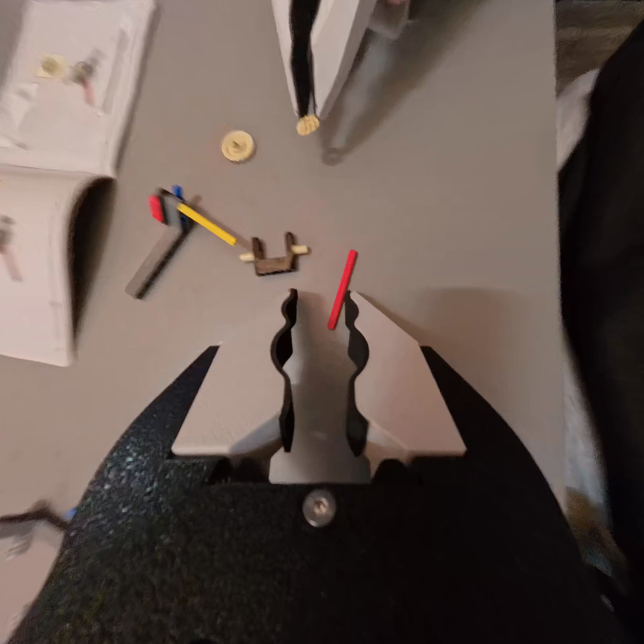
| distance from the spot at pixel x=2, y=427 to the spot at pixel x=174, y=56 (centimetres) | 27.1 |
| more distant of the spot at pixel x=174, y=56 / the spot at pixel x=80, y=478 | spot at pixel x=174, y=56 |
| camera depth of the spot at pixel x=605, y=581 (centimetres) | 18.5 |
| camera distance the spot at pixel x=2, y=427 minus the spot at pixel x=178, y=428 (centimetres) | 10.0 |
| lens-to-spot at pixel x=215, y=98 distance (centimetres) | 18.2 |
| distance from camera to the spot at pixel x=128, y=398 (centimetres) | 16.3 |
| the spot at pixel x=215, y=98–the spot at pixel x=605, y=581 distance (centimetres) | 42.3 |
